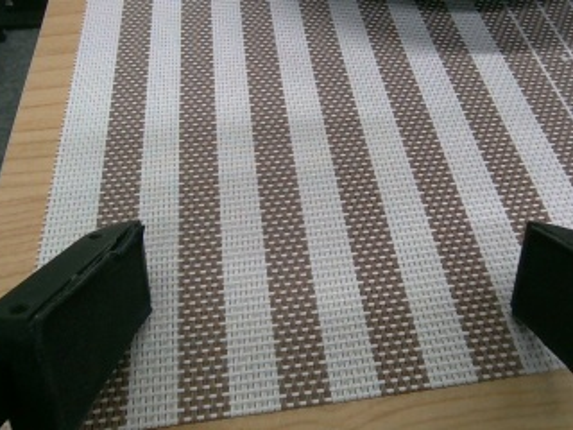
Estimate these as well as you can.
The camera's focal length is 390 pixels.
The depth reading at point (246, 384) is 8.7 centimetres.
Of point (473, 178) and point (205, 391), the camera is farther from point (473, 178).
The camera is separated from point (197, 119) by 12.4 centimetres.
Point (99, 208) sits 10.9 centimetres from the camera.
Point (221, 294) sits 9.7 centimetres from the camera.
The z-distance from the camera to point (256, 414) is 8.4 centimetres.
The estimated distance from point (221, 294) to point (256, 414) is 2.9 centimetres.
